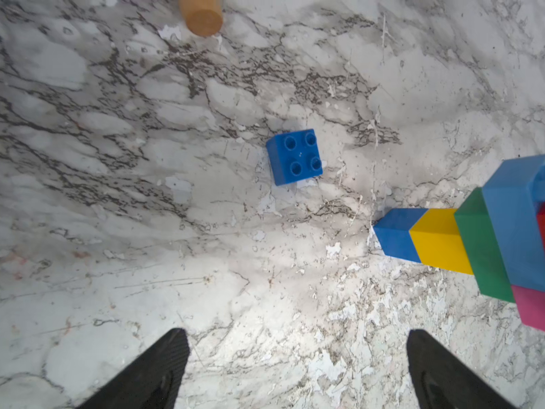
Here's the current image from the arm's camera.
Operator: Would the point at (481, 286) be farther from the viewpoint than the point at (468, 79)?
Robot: No
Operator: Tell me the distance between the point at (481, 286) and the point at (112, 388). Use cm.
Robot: 19.4 centimetres
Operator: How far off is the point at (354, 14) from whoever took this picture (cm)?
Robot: 20.5 centimetres
